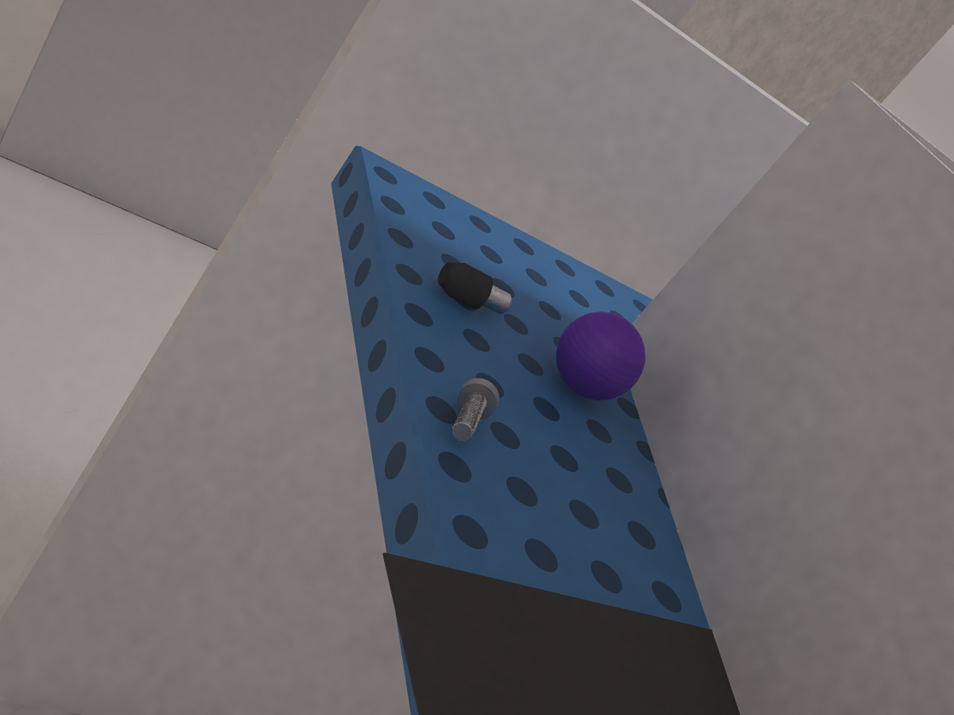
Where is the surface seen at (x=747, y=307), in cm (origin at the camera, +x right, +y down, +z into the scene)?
(12.0, -2.2, 44.4)

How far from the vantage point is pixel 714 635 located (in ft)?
1.21

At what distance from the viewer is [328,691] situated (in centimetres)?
93.6

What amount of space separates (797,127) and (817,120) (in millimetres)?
190

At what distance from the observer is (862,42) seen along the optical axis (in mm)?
4715

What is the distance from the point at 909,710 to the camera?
28.9 centimetres

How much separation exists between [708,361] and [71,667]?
65.1cm

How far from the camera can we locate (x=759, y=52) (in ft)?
14.63

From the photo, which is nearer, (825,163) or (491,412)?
(491,412)

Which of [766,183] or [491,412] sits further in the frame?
[766,183]

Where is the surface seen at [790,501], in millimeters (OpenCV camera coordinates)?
(115, 53, 367)

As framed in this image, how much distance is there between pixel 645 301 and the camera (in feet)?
2.00

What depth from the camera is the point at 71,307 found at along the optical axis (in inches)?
50.47

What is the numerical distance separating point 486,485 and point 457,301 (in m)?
0.12

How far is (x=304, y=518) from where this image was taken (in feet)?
2.57

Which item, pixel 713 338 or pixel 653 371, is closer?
pixel 713 338

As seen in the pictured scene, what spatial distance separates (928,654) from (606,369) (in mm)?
178

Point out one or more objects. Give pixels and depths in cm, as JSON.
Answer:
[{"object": "ball", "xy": [600, 356], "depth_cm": 43.0}, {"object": "plug", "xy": [473, 287], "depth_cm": 44.3}]
